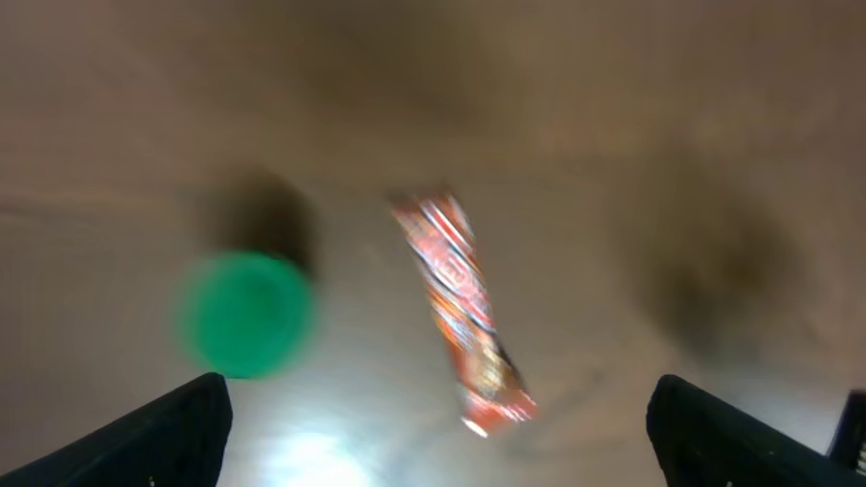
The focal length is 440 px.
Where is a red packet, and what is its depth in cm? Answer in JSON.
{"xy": [497, 403], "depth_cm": 33.7}
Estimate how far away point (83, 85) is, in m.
0.27
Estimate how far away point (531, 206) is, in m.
0.34
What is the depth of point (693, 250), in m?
0.38
